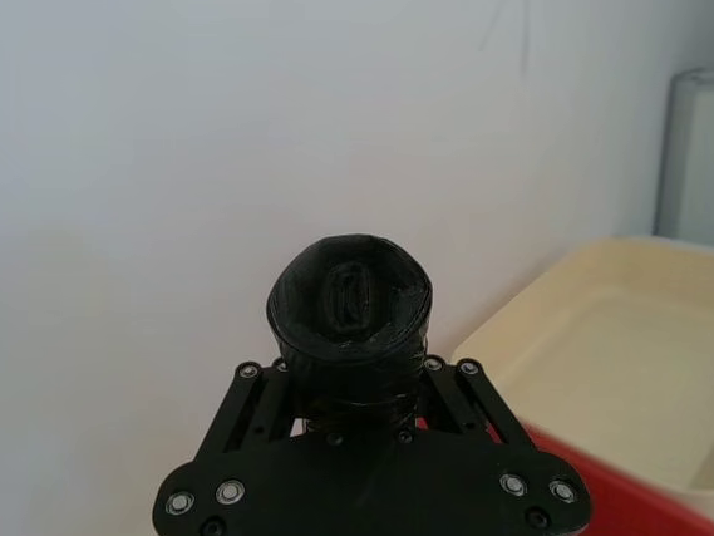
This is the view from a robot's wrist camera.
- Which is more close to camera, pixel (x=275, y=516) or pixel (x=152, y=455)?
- pixel (x=275, y=516)
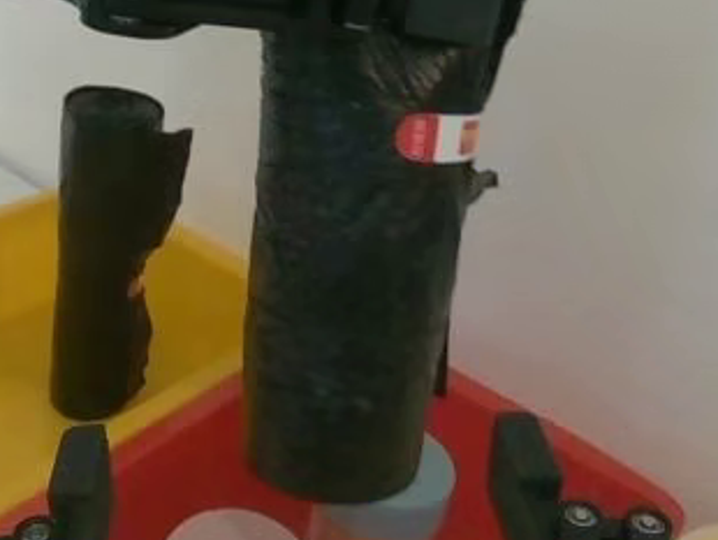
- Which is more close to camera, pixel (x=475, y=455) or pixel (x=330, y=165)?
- pixel (x=330, y=165)
